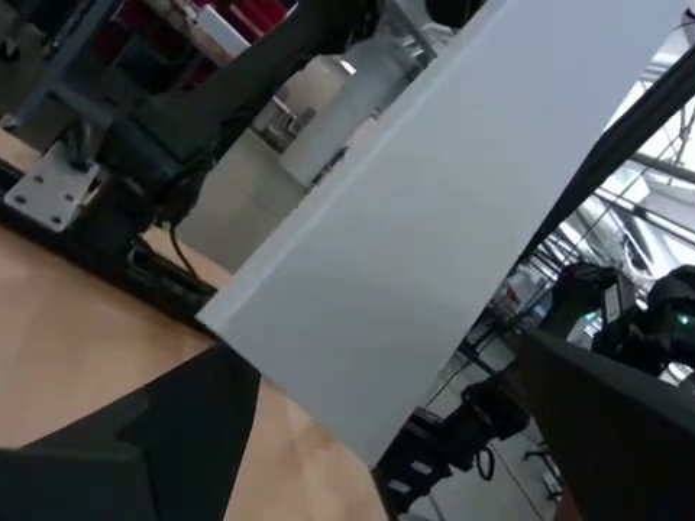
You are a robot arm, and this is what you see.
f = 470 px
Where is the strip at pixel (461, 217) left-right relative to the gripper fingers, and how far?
right 1.6 cm
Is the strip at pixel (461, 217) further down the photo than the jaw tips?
no
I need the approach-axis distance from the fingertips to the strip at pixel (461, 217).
about 1.0 cm
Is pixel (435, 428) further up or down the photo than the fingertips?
down
